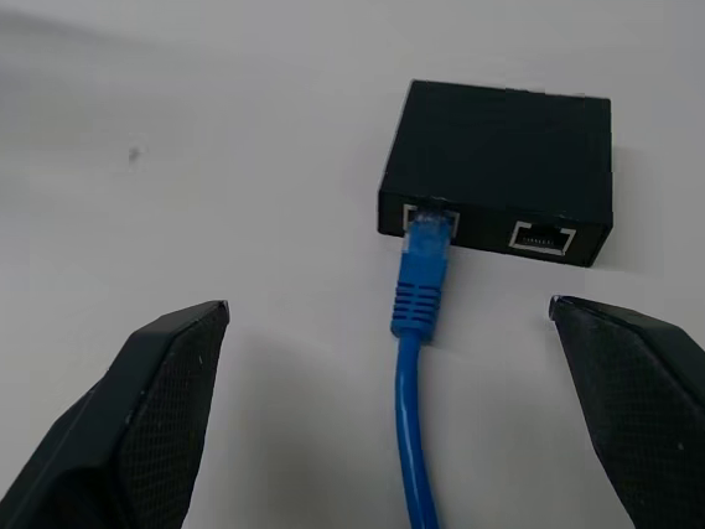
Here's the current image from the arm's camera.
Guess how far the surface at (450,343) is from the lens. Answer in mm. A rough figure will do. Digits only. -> 122
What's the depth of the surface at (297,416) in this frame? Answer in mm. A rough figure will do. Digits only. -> 111
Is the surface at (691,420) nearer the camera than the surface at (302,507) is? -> yes
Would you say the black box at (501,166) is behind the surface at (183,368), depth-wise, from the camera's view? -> yes
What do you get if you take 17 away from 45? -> Taking 17 away from 45 leaves 28.
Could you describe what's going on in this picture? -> A black box with two network-style sockets sits on a plain whitish surface, and a blue cable is plugged into one of them. The other socket is empty. Two dark gripper fingers reach in from the lower left and lower right.
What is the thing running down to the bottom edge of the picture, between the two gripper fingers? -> A blue network cable
